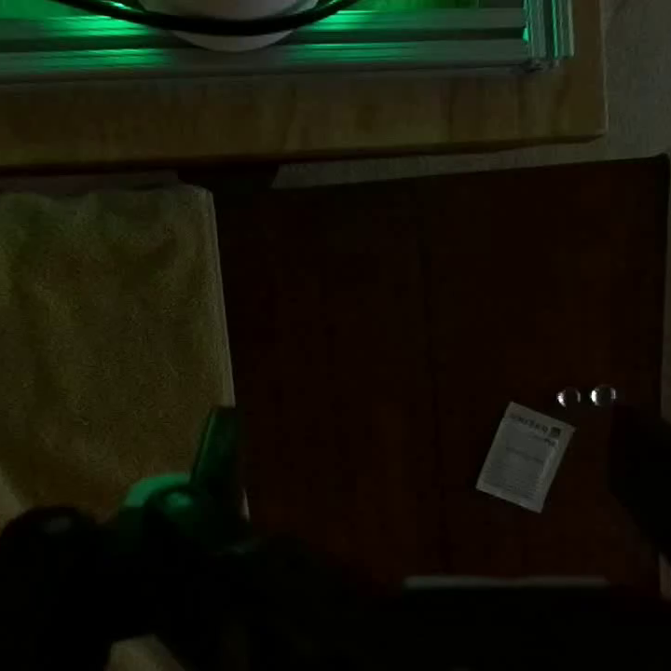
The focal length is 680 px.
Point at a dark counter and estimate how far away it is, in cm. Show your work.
Pixel: (334, 326)
Opposite edges: (232, 362), (659, 374)
Size in the image = √((659 - 232)² + (374 - 362)²) = 427 px
Real size ≈ 35.2 cm
Distance from the camera = focal length × real size / size in the image = 680 × 35.2 / 427 = 56.1 cm
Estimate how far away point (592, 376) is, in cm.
56.1
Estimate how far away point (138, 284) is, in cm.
49.6
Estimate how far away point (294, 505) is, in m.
0.539
